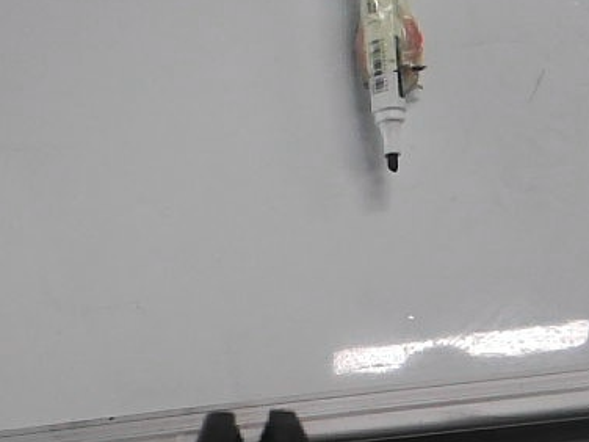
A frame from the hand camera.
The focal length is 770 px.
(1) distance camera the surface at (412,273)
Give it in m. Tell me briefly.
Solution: The estimated depth of the surface at (412,273) from the camera is 0.332m.
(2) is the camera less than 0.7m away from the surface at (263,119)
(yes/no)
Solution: yes
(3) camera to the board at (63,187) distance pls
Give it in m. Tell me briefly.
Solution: Along the camera's viewing axis, the board at (63,187) is 0.340m out.
